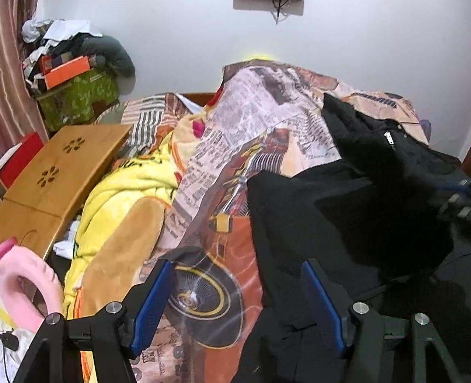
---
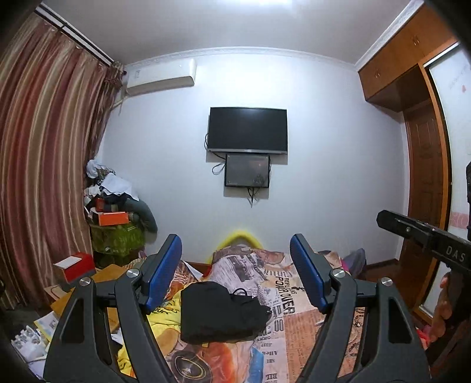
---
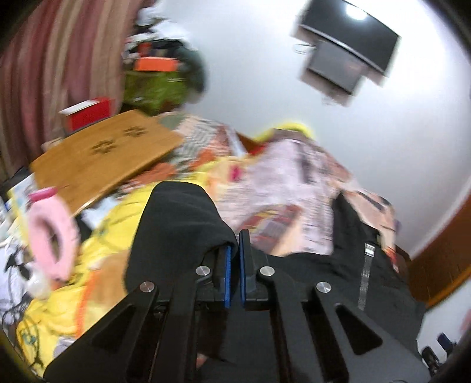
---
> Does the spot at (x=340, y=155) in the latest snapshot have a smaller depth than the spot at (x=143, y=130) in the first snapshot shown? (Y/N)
N
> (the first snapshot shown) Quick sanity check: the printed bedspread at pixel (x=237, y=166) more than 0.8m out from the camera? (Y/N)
N
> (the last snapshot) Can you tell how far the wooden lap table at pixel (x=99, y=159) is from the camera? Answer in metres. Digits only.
0.412
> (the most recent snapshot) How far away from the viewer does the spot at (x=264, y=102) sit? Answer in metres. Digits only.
1.280
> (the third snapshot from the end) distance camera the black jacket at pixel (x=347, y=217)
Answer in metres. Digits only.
0.285
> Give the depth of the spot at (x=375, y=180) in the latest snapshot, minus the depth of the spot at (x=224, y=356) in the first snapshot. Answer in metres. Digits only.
1.029
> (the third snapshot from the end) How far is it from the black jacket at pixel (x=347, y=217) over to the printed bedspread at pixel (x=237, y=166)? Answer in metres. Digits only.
0.230
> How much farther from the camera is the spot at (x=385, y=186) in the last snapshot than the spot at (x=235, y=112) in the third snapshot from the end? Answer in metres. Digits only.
0.700
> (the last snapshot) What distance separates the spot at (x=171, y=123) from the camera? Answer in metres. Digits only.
0.835
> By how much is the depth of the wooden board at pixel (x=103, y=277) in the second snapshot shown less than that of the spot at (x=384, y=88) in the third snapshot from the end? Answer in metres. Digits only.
0.591
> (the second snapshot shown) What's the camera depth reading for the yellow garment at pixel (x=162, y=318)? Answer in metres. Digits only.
0.439
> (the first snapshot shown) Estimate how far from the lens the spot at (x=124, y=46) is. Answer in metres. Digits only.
1.172
